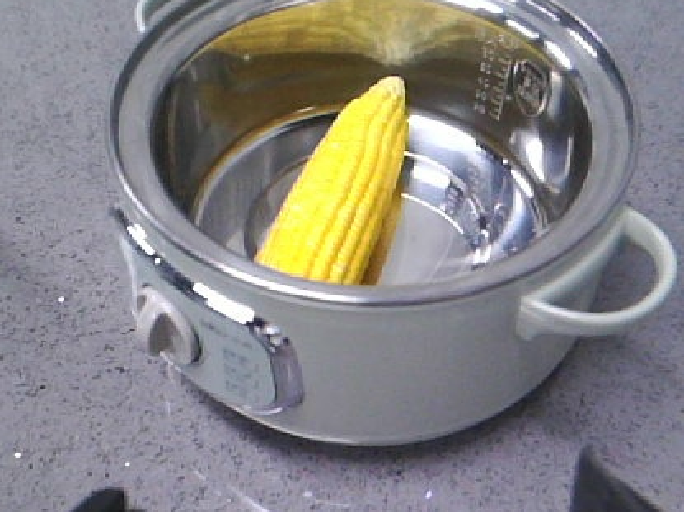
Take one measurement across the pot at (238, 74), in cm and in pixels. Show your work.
Actual size ≈ 21.5 cm
Edge pixels: (124, 229), (631, 166)
Size in pixels = sqrt((631 - 124)^2 + (229 - 166)^2) = 511 px
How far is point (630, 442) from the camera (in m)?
0.417
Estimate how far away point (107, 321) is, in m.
0.461
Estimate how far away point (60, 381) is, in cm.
43.7
